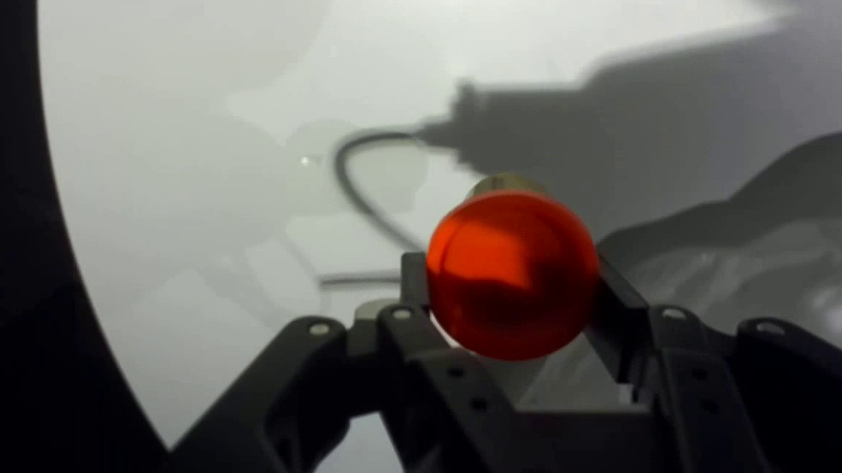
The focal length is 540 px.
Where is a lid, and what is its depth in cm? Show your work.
Position in the image: (521, 312)
Edges: (506, 188), (521, 360)
Apparent span = sqrt((521 - 506)^2 + (360 - 188)^2) = 173 px
Actual span: about 5.0 cm
Distance from the camera = focal length * actual span / apparent span = 540 * 5.0 / 173 = 15.6 cm
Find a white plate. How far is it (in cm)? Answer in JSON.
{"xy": [756, 276], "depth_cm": 28.1}
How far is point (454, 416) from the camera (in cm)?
8.5
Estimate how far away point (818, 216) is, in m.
0.270
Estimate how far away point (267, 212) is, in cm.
33.4
